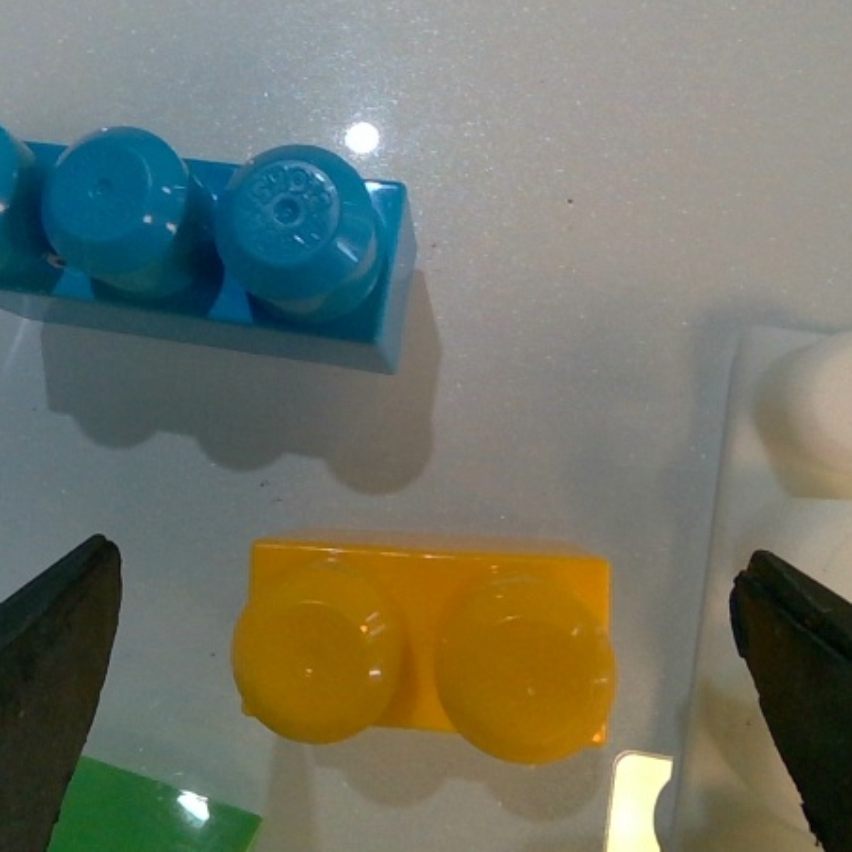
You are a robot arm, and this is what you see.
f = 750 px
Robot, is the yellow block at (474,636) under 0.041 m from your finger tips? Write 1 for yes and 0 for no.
1
